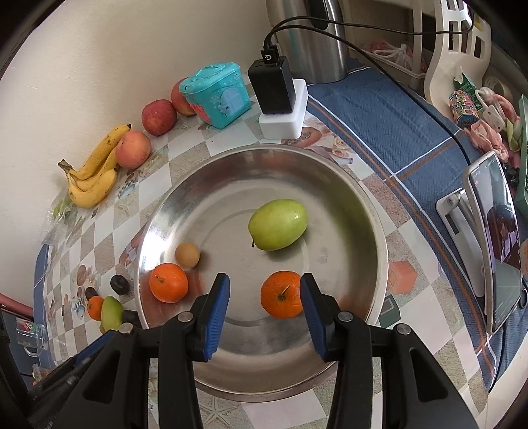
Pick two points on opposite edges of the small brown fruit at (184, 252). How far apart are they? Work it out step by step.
Actual size ≈ 2.7 cm
Edge pixels: (177, 245), (197, 264)
Size in pixels = √((197 − 177)² + (264 − 245)²) = 28 px
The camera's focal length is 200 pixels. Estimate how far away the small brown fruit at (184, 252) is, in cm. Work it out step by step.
Distance = focal length × actual size ÷ size in pixels = 200 × 2.7 ÷ 28 = 19.3 cm
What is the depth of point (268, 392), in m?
0.108
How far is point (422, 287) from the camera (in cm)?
12.9
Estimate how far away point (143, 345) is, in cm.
6.1
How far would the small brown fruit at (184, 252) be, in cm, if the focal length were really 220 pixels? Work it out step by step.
Distance = focal length × actual size ÷ size in pixels = 220 × 2.7 ÷ 28 = 21.2 cm
